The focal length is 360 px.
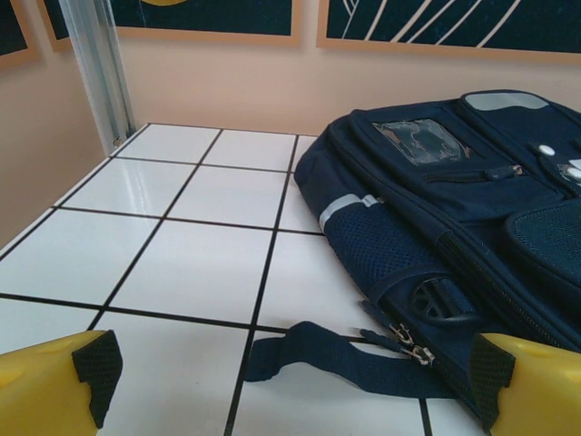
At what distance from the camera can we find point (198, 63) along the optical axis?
1.475ft

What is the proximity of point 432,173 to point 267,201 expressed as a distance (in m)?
0.148

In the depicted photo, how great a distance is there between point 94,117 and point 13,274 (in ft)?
0.841

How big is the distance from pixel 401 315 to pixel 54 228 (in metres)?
0.282

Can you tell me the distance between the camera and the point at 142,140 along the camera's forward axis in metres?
0.441

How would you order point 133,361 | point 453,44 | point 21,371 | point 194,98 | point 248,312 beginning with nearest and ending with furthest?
point 21,371, point 133,361, point 248,312, point 453,44, point 194,98

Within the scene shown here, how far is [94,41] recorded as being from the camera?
1.381ft

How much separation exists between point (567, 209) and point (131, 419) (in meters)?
0.287

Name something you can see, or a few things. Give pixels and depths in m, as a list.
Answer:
- student bag [436, 182]: 0.261 m
- side wall [36, 136]: 0.357 m

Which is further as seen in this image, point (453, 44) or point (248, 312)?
point (453, 44)

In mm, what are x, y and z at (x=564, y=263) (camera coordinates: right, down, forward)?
(142, 23, 184)

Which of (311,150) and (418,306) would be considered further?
(311,150)

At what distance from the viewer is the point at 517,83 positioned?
1.384 feet

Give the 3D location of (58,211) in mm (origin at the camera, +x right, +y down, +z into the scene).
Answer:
(-207, -8, 319)

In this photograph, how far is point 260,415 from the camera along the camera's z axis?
184 millimetres

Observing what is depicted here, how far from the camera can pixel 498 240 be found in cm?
21.4

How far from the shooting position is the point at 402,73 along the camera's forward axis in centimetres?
43.0

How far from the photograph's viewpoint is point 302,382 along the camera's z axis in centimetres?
19.8
